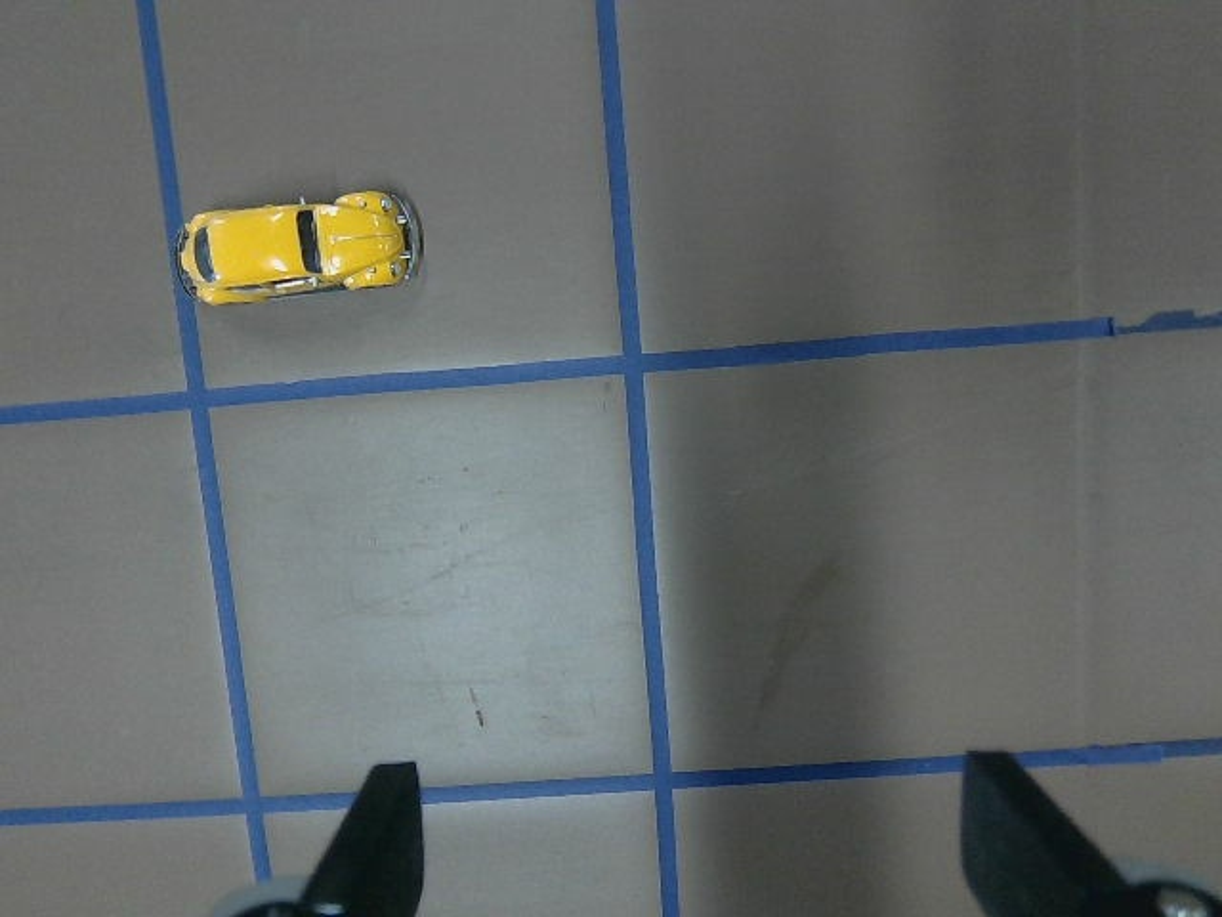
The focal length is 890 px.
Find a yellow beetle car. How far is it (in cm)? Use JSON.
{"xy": [354, 243], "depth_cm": 44.5}
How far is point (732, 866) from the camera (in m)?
0.515
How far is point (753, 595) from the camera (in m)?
0.493
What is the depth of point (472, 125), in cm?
46.5
